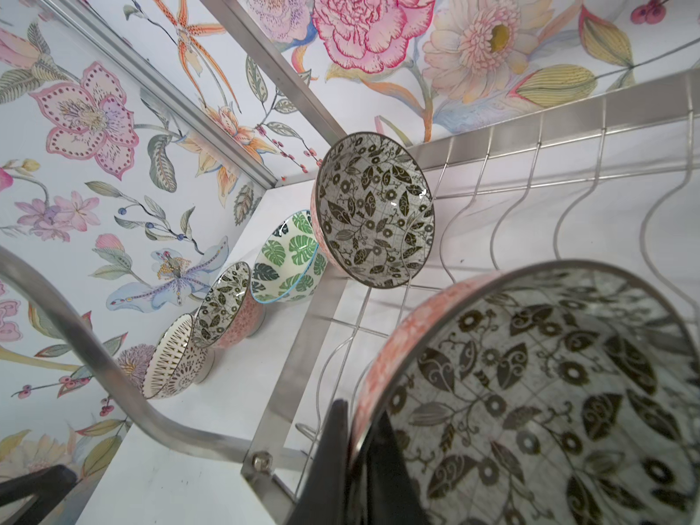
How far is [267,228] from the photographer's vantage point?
0.570m

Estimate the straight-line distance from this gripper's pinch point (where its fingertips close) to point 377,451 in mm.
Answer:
25

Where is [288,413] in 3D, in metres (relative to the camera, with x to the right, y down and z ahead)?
(-0.051, 0.115, 0.246)

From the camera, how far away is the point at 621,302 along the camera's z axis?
0.098m

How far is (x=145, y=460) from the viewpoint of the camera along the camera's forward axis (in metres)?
0.446

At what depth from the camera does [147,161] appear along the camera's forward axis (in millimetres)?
567

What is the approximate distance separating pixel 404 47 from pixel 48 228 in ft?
1.973

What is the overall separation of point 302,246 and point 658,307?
0.360 metres

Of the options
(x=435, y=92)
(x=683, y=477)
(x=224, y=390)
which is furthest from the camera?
(x=224, y=390)

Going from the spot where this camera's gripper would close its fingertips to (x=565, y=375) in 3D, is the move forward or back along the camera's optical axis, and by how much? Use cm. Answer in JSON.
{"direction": "forward", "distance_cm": 2.2}

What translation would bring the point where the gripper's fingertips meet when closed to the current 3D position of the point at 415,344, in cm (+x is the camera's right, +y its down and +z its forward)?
(1.5, -2.7, -1.8)

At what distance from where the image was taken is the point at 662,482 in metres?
0.105

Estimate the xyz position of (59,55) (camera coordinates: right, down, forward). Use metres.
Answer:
(-0.473, -0.315, 0.474)

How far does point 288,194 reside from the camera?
58.7cm

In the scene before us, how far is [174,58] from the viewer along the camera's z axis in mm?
495

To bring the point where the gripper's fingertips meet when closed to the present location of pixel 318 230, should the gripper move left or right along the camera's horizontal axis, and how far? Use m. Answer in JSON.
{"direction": "left", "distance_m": 0.025}

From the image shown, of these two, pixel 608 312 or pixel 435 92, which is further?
pixel 435 92

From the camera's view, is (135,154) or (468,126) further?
(135,154)

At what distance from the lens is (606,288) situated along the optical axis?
97 mm

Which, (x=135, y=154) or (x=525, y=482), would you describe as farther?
(x=135, y=154)

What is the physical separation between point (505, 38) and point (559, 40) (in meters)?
0.045

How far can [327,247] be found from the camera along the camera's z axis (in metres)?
0.206

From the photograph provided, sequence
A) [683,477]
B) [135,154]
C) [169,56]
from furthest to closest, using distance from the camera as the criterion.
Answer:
[135,154] > [169,56] > [683,477]

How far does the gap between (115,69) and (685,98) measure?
2.463 feet

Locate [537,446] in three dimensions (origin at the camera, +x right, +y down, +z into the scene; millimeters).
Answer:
(76, 70, 120)

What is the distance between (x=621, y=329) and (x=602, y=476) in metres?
0.056

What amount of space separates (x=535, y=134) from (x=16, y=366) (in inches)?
29.51
